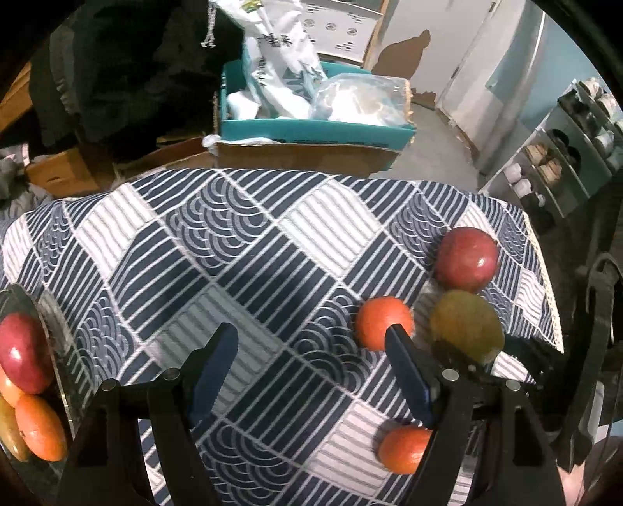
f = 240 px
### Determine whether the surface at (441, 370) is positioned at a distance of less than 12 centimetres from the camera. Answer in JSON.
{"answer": true}

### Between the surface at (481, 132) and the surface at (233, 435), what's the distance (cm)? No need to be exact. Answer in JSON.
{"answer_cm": 183}

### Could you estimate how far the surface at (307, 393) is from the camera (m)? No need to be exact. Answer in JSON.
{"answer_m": 0.16}

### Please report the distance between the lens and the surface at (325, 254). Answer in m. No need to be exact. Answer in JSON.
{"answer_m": 0.21}

